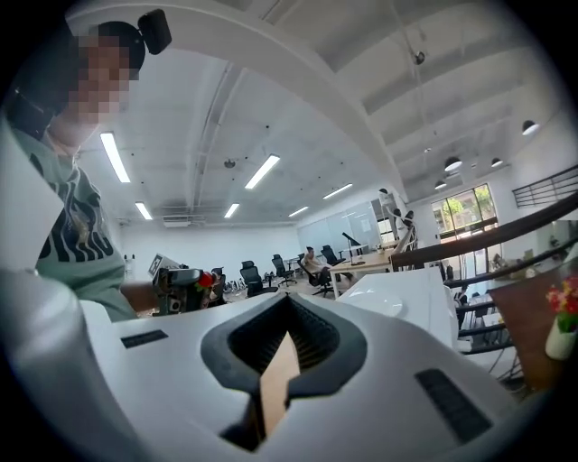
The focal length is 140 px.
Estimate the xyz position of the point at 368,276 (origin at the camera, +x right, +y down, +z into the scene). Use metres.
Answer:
(0.343, 0.211, 0.525)

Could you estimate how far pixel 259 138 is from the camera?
8.847 ft

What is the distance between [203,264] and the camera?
4968 millimetres

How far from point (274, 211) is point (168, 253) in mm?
5064

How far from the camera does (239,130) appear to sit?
2.341 m

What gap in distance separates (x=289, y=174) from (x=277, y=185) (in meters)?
0.728

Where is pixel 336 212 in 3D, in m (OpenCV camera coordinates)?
(2.042, -0.670, 5.769)

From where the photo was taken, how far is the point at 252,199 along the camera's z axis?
561.1 cm

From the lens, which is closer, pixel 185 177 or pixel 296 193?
pixel 185 177

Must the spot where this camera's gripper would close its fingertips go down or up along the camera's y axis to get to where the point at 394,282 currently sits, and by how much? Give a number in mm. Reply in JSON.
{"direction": "down", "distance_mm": 134}

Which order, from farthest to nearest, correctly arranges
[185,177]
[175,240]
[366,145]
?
[175,240]
[185,177]
[366,145]

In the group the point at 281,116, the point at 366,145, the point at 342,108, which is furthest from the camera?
the point at 281,116

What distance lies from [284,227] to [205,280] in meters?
6.854

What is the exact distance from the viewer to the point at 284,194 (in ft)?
18.903

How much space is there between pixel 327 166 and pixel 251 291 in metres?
4.370

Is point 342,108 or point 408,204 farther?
point 408,204

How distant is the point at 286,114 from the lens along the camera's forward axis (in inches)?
86.74

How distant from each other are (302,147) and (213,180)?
2745mm

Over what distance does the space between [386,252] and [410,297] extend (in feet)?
7.715

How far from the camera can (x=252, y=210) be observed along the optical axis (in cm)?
633.9

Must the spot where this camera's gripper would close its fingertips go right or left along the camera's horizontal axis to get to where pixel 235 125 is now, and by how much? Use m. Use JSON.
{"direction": "left", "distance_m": 1.050}

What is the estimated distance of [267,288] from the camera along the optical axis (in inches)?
114.05

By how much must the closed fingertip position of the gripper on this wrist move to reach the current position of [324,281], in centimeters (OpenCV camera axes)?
(73.7, 107.6, 258.5)

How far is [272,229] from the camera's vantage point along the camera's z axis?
266.43 inches

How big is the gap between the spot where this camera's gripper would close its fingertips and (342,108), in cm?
129.7

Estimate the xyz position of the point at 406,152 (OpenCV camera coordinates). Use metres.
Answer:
(4.024, -2.606, 3.480)

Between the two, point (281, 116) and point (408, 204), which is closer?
point (281, 116)
